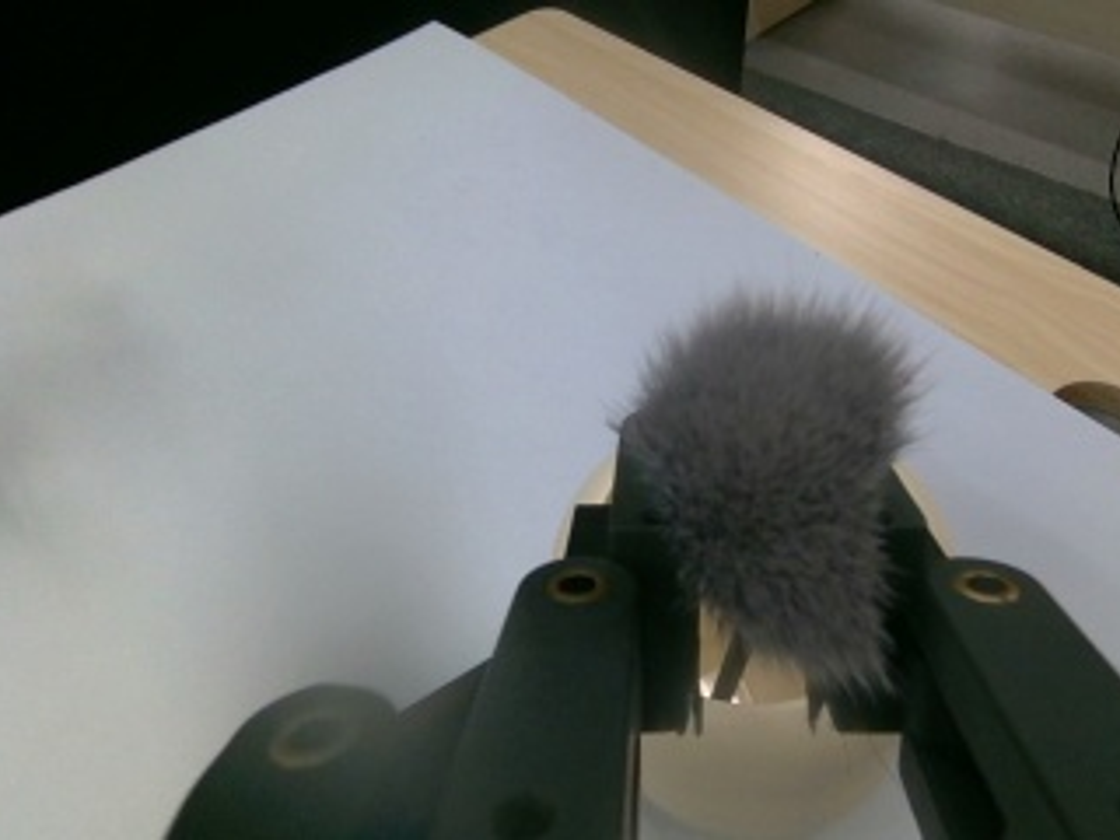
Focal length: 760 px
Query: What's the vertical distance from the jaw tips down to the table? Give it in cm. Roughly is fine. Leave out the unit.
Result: 17
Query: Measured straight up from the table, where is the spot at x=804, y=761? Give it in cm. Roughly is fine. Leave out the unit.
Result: 8
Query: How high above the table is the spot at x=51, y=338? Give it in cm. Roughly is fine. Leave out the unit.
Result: 0
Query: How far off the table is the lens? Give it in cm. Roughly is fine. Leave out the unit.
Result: 26
